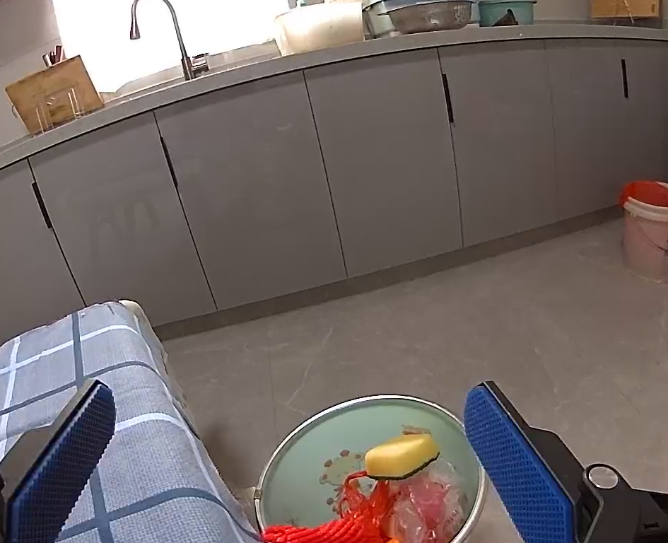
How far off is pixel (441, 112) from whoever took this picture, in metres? about 1.21m
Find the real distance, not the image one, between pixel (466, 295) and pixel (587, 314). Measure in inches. about 15in
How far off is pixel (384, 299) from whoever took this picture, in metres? about 1.39m
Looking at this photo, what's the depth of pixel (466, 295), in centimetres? about 132cm
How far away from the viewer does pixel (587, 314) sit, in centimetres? about 111cm
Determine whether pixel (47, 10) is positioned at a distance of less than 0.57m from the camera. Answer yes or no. no
